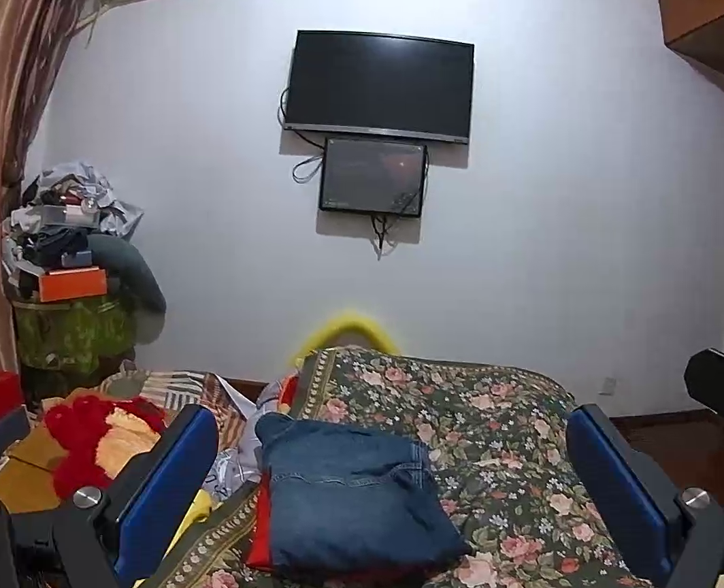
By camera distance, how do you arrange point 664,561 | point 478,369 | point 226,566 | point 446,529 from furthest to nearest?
point 478,369 > point 446,529 > point 226,566 > point 664,561

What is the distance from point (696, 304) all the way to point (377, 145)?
184.5 cm

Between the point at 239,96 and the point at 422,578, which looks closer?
the point at 422,578

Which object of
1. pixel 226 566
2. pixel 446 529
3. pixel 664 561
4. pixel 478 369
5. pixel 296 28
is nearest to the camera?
pixel 664 561

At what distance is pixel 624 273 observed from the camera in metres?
1.690

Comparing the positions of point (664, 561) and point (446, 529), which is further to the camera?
point (446, 529)

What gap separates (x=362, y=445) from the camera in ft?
1.998

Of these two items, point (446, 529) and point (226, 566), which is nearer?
point (226, 566)

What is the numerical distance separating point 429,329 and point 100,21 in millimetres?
2278

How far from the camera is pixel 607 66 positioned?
4.936ft

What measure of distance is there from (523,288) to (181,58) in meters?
1.848

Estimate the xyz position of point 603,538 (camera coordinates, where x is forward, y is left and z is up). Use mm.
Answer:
(453, -342, -358)

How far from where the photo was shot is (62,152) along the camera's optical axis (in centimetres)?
161.6

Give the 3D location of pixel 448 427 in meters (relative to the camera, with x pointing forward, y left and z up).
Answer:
(0.844, -0.181, -0.283)

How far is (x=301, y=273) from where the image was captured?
5.626ft

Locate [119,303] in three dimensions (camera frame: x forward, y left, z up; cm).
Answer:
(157.3, 104.0, -4.1)

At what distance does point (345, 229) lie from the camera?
5.507 ft

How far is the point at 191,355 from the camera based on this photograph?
178.8cm

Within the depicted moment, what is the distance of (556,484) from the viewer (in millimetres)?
586

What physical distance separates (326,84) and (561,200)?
1.101 m

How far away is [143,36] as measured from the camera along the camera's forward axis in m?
1.514

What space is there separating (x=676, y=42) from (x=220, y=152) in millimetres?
2288

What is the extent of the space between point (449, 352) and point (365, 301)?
0.429m
